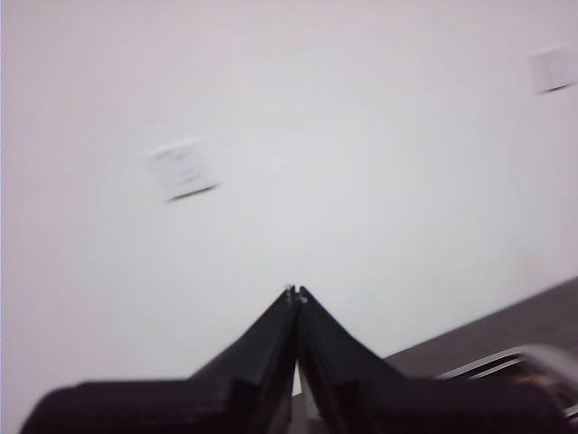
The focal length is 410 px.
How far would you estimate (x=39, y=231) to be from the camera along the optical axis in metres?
0.726

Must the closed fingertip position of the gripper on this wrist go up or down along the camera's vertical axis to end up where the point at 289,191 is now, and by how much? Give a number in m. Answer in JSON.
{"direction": "up", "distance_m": 0.079}

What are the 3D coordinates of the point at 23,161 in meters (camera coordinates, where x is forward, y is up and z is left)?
(0.709, 0.097, 0.470)

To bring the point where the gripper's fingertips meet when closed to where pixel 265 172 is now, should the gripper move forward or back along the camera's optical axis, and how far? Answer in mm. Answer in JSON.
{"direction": "forward", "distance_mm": 662}

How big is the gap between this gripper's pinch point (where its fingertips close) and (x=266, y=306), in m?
0.716

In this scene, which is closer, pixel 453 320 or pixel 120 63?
pixel 120 63

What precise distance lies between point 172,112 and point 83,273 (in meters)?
0.335

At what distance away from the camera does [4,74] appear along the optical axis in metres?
0.691

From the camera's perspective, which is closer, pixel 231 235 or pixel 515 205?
pixel 231 235

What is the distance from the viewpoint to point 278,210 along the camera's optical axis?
809 millimetres

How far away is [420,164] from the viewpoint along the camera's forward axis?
0.857 meters

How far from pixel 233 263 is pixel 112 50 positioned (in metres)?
0.439

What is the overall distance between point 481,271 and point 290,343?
2.961ft

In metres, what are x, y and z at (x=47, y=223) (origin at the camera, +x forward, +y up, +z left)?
(0.728, -0.011, 0.438)

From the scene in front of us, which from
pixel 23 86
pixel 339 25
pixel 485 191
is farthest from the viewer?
pixel 485 191

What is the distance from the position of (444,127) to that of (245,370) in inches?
34.21

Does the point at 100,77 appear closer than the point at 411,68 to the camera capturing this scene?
Yes

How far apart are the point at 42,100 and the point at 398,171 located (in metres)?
0.670

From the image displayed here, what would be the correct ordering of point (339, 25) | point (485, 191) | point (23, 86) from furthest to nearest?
point (485, 191) → point (339, 25) → point (23, 86)

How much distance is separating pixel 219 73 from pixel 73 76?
247 mm

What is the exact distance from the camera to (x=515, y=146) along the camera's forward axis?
35.27 inches

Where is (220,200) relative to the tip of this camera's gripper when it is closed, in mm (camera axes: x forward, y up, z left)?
(651, 60, 144)

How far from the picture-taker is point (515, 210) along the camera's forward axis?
2.986 ft

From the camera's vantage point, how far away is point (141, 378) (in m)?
0.796

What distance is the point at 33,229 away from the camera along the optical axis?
0.725 meters

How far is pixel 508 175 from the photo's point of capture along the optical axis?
35.40 inches

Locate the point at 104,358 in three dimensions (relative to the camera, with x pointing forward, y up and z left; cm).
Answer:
(77.8, -26.6, 36.1)
